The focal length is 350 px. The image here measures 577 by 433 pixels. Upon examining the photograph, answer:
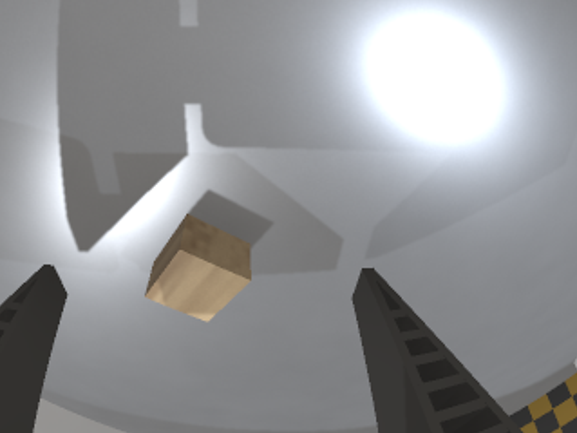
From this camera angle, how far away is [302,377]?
17.0 centimetres

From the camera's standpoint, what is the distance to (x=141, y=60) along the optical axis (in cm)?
6.9

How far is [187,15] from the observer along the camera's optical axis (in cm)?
6.4

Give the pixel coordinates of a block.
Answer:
(199, 269)

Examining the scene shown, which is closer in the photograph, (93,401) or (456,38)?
(456,38)

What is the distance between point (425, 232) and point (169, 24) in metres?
0.098

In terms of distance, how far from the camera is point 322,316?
0.442 ft

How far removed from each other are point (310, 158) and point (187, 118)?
3.3cm

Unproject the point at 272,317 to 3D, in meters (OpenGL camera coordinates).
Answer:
(-0.006, -0.039, -0.132)

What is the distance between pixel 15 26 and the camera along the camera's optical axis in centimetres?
5.7

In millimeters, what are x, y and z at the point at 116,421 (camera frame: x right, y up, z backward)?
(-123, -163, -218)

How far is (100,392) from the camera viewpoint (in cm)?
18.0

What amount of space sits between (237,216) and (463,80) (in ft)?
0.238

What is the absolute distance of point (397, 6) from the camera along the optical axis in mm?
67

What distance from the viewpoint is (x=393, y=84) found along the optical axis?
0.079 metres

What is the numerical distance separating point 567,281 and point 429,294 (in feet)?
0.341
